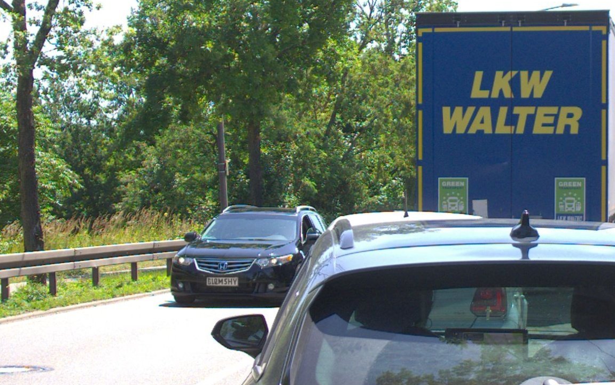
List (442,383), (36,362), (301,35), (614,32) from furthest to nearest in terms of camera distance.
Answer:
(301,35)
(614,32)
(36,362)
(442,383)

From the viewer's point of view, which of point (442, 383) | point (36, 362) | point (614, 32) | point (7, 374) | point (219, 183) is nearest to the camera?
point (442, 383)

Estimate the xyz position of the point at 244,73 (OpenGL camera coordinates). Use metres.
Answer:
(-1.37, 2.58, -40.17)

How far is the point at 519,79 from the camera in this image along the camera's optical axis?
78.9 ft

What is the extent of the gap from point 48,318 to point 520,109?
6682mm

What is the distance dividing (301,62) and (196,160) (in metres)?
14.7

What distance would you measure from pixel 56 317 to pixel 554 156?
6772 millimetres

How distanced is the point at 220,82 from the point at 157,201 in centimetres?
1437

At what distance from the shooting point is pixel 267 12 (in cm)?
3815

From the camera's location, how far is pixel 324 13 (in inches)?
1586

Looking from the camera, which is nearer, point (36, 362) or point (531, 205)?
point (36, 362)

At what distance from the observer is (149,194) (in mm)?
54877

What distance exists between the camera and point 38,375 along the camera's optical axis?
15.8 metres

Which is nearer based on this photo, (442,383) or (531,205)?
(442,383)

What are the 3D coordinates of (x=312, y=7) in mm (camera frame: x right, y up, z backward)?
(115, 3912, -39050)

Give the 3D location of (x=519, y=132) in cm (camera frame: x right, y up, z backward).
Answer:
(279, 78, -2405)

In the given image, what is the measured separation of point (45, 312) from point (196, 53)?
16799mm

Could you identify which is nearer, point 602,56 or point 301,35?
point 602,56

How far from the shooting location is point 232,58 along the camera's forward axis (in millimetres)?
38075

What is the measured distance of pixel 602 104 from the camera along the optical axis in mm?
23836

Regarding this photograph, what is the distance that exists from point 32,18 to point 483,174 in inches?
311

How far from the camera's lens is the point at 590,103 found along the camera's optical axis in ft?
78.3

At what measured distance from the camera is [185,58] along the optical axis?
39.5 meters
